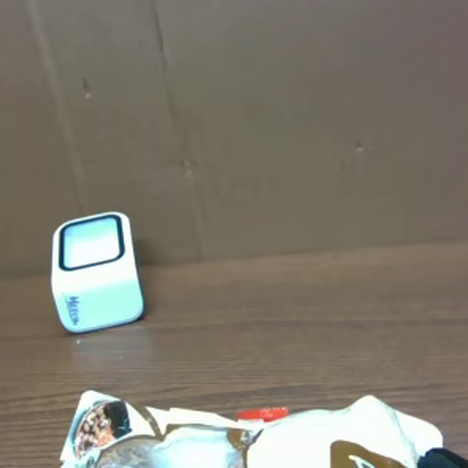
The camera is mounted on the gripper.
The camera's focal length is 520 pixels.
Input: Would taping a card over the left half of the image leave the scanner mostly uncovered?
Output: no
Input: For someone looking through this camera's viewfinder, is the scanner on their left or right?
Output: left
